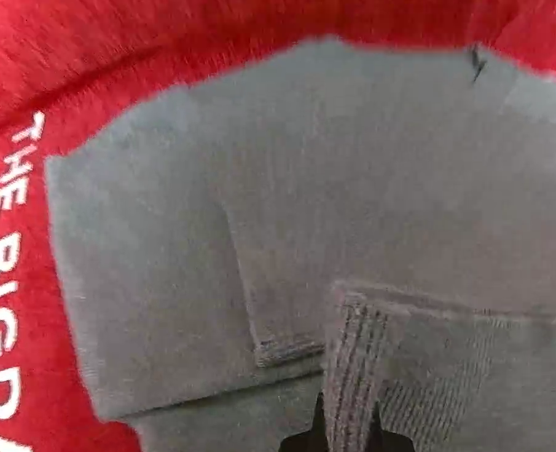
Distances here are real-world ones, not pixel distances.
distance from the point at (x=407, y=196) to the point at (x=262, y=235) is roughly 89mm
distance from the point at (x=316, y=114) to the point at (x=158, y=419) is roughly 193mm
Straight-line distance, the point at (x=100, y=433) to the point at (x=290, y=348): 107mm.
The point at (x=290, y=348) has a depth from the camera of 160mm.
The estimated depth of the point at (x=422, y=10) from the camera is 242mm.
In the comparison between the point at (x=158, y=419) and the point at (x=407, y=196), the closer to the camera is the point at (x=158, y=419).
